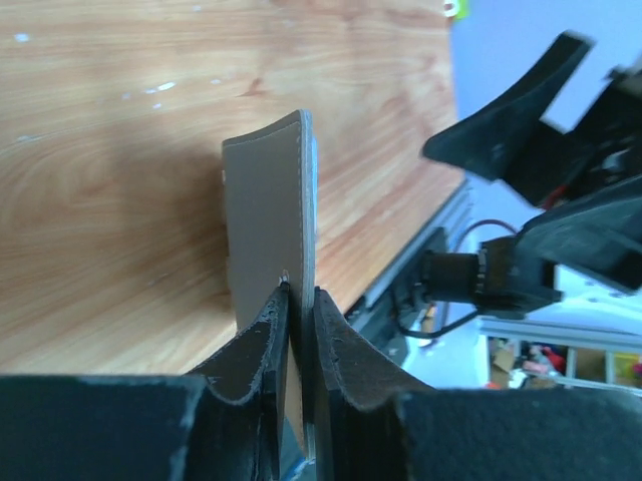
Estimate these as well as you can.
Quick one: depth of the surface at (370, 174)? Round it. 44 cm
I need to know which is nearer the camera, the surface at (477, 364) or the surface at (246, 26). The surface at (246, 26)
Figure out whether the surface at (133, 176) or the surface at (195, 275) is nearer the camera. The surface at (133, 176)
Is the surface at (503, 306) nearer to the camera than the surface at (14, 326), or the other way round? The surface at (14, 326)
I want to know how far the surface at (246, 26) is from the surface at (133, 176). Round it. 14 cm
